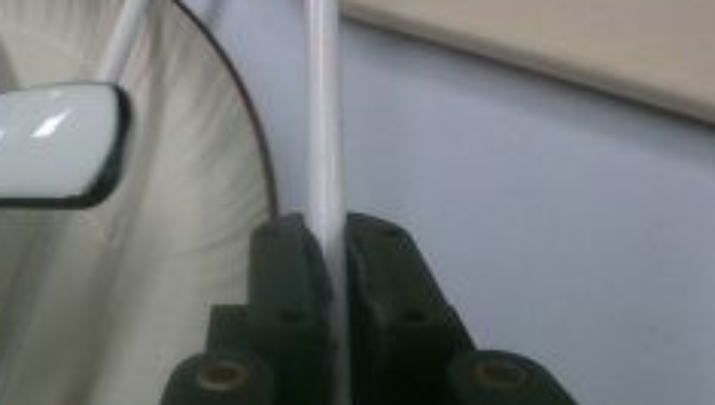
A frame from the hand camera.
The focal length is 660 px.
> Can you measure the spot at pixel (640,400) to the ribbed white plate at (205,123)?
The direct distance between the spot at pixel (640,400) and the ribbed white plate at (205,123) works out to 119 mm.
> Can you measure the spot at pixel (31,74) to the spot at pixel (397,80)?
The direct distance between the spot at pixel (31,74) and the spot at pixel (397,80) works out to 100 mm.
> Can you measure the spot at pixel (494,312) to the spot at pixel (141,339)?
The direct distance between the spot at pixel (494,312) and the spot at pixel (141,339) works out to 84 mm.
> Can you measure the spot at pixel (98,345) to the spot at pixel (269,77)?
The direct distance between the spot at pixel (98,345) and the spot at pixel (269,77) works out to 86 mm.
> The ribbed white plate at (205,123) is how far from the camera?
The ribbed white plate at (205,123) is at a depth of 154 mm.
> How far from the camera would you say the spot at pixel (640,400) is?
Relative to the camera, the spot at pixel (640,400) sits at a depth of 159 mm.
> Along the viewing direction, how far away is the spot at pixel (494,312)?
The z-distance from the camera to the spot at pixel (494,312) is 164 mm.
